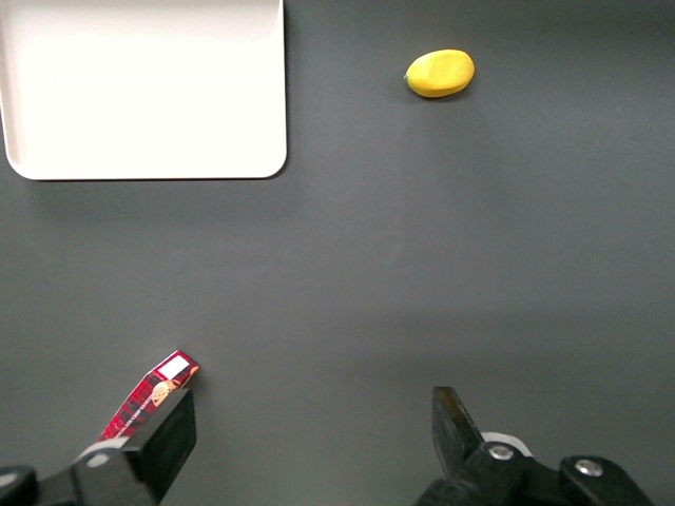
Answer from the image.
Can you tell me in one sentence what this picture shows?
Black gripper parts reach in from the bottom over a dark gray surface that holds a white tray, a lemon and a red plaid box.

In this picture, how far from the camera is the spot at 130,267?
580 mm

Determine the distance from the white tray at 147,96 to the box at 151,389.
387 mm

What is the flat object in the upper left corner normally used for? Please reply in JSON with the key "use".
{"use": "holding or carrying items"}

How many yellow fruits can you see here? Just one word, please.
One

